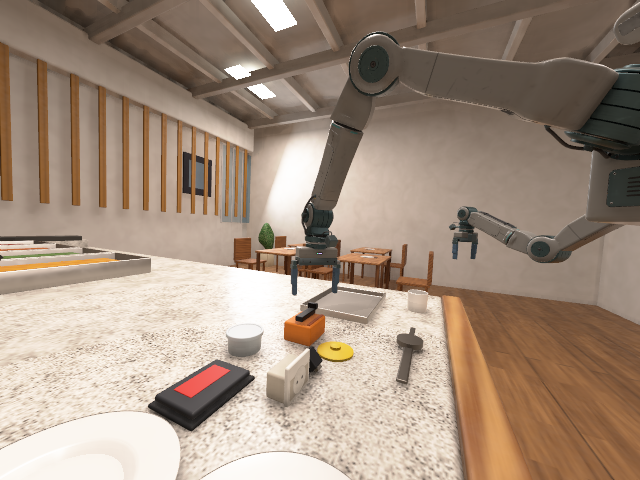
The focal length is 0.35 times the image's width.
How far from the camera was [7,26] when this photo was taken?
3006 millimetres

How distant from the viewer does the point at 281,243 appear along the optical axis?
6277 mm

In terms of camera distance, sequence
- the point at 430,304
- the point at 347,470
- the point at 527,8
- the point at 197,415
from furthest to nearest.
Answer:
1. the point at 527,8
2. the point at 430,304
3. the point at 197,415
4. the point at 347,470

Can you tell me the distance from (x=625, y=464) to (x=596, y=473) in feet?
0.745

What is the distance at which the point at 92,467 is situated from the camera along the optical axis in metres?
0.312

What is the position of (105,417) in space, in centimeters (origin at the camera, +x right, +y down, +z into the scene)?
(-32.8, 27.1, 37.5)

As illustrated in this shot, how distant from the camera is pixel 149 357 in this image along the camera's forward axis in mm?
574

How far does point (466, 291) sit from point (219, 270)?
5048 mm

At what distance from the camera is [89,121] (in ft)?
12.856

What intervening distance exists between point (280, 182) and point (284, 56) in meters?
3.169

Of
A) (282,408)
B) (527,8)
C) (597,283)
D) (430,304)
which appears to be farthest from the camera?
(597,283)

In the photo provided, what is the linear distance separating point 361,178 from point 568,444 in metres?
5.401

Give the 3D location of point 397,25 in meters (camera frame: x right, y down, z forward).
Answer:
(1.142, -3.162, 3.624)

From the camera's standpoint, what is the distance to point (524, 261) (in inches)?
188.72

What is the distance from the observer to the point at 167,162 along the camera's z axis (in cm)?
509.1

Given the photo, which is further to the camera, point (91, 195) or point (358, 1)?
point (91, 195)

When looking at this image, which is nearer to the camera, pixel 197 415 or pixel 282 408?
pixel 197 415

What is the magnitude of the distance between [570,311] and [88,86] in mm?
8492

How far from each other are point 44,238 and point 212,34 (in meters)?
3.792

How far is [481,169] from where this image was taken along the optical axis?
503.6cm

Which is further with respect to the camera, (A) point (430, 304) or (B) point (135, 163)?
(B) point (135, 163)

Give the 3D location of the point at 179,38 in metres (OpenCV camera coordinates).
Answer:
(-2.327, -3.338, 4.072)

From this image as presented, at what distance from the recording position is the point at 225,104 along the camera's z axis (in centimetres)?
629.2
